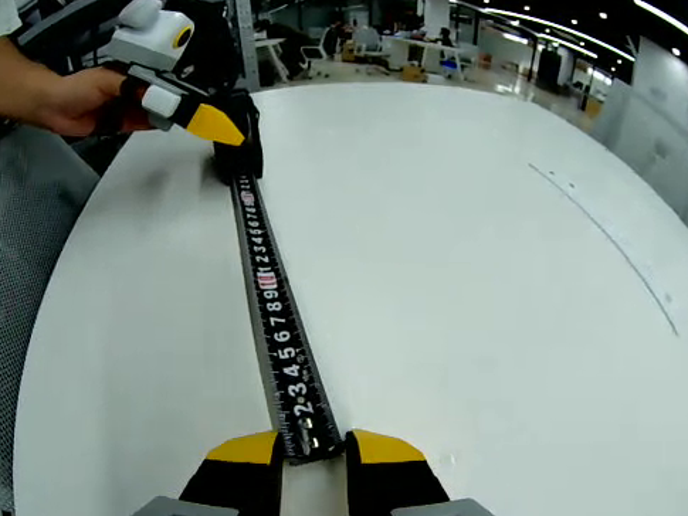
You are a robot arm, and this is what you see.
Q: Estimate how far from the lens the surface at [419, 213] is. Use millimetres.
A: About 236 millimetres.
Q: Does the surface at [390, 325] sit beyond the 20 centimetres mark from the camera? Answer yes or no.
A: No
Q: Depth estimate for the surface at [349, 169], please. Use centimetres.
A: Looks like 29.2 centimetres.
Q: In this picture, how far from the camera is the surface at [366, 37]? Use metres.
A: Estimated at 4.043 metres.
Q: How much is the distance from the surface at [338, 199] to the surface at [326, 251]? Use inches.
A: My estimate is 2.5 inches.
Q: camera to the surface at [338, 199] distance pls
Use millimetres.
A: Somewhere near 249 millimetres.
